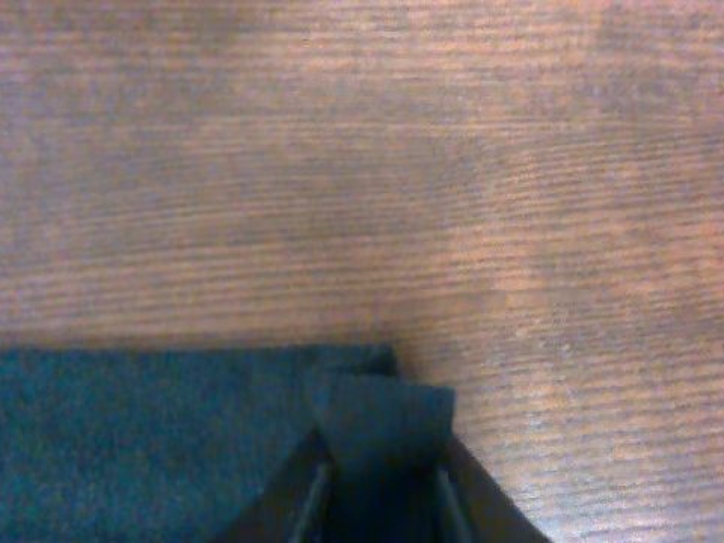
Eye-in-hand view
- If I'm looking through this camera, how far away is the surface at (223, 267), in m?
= 0.103
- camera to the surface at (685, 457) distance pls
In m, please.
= 0.096
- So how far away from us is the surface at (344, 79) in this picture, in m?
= 0.108
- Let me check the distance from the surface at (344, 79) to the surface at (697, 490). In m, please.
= 0.113
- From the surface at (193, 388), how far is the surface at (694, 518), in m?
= 0.102
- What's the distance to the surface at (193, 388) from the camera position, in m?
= 0.096
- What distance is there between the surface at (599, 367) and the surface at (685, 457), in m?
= 0.025
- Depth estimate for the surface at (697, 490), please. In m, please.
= 0.095
